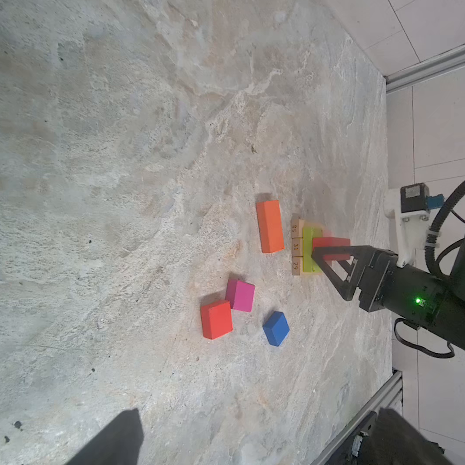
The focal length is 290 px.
Check the distance from my fingertips to the magenta cube at pixel 239,290. Roughly is fine. Answer in a sentence.
I estimate 0.23m.
Can you tell me the distance from the gripper's fingers to the red cube at pixel 216,313? Roughly is fine. Tell me briefly.
Close to 0.21m.
Which way should the end effector shift to line up with the blue cube at pixel 277,330, left or right? Tell me briefly.
Going by the photo, right.
